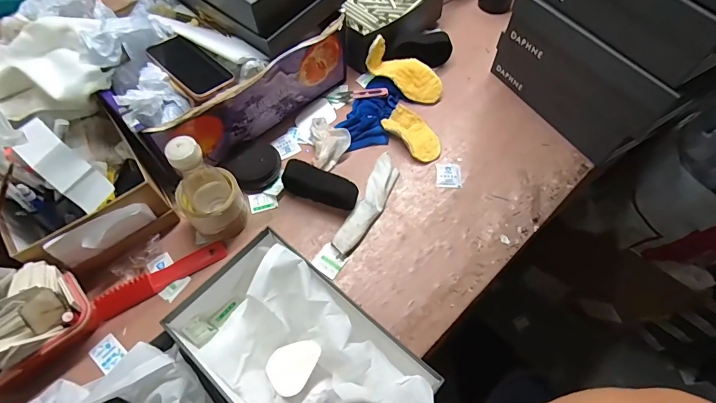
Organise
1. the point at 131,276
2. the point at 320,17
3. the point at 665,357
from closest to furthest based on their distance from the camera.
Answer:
the point at 131,276 → the point at 320,17 → the point at 665,357

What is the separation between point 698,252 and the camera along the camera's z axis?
812mm

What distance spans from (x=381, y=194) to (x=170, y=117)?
1.148 ft

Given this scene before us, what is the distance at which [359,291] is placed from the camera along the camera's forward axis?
572mm

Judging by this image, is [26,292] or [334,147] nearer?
[26,292]

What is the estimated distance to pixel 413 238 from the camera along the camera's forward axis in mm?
617

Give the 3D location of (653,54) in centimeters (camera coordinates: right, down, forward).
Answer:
(39.4, -19.7, 51.5)

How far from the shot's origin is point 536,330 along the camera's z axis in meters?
1.191

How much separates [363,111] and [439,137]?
0.493 feet

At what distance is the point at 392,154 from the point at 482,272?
258mm

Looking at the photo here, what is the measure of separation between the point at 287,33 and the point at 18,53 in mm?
426

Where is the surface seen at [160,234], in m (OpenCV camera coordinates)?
(-0.310, 0.052, 0.605)

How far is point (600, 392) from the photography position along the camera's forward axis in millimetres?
290

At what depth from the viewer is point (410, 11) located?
2.530 feet

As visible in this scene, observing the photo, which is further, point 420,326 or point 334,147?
point 334,147

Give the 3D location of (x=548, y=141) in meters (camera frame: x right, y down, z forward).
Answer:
(0.354, -0.112, 0.715)

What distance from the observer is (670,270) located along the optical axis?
87.4cm

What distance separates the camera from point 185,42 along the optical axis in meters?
0.660

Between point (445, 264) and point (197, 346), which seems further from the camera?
point (445, 264)

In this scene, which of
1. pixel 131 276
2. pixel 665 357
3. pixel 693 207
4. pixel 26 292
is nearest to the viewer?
pixel 26 292

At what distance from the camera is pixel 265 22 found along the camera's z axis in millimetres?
700

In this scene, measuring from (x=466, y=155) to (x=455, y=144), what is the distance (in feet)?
0.098

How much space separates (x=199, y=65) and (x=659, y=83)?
2.341ft
